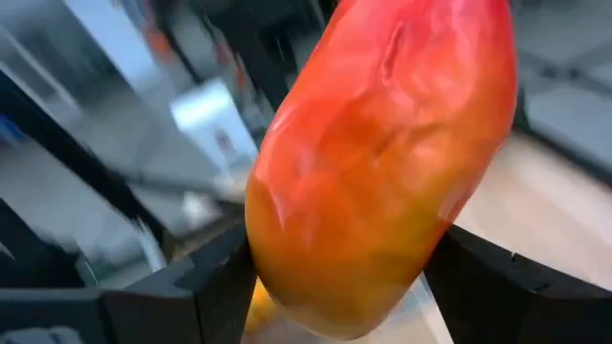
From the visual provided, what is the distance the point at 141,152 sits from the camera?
3.54 meters

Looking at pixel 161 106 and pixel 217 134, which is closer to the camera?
pixel 217 134

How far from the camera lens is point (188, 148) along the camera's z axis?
122.65 inches

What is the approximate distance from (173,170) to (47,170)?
2.92 m

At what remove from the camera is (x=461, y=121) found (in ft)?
0.22

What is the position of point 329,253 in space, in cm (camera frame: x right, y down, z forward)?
(0.5, 1.9, 7.4)

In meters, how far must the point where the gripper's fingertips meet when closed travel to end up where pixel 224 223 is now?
0.60

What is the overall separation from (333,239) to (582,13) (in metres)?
3.12

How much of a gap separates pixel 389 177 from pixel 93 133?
6014mm

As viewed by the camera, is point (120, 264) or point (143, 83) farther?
point (143, 83)

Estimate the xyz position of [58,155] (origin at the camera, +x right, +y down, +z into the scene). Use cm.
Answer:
(-40.7, -3.0, 50.0)

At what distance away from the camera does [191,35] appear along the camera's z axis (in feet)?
7.38

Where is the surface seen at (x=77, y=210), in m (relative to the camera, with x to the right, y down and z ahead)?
(-2.284, 0.367, 3.045)

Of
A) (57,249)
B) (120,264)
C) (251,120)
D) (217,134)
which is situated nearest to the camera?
(57,249)

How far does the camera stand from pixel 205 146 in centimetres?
228.7

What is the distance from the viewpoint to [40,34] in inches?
173.77

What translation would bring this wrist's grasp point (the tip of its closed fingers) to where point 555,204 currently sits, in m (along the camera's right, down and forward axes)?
(0.338, 0.024, 0.321)

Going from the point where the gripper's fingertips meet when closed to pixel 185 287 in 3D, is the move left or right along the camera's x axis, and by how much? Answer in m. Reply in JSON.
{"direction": "left", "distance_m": 0.034}

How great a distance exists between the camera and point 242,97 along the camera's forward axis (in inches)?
110.28

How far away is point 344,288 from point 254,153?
2412 millimetres

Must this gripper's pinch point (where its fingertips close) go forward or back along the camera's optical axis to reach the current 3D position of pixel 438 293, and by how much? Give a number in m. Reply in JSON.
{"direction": "back", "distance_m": 0.020}

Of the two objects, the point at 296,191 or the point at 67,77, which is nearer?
the point at 296,191

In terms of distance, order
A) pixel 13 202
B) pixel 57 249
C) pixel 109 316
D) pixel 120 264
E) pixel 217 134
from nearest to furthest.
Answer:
pixel 109 316 < pixel 57 249 < pixel 120 264 < pixel 217 134 < pixel 13 202

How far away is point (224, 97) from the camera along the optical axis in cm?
215.9

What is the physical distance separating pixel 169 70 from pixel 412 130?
263.1 cm

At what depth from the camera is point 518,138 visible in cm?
54.1

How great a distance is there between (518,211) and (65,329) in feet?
1.74
